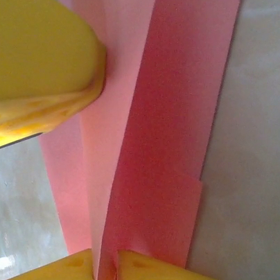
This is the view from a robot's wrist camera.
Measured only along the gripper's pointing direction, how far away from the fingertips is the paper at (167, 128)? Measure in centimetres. 1.0
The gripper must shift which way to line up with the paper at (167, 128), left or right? right
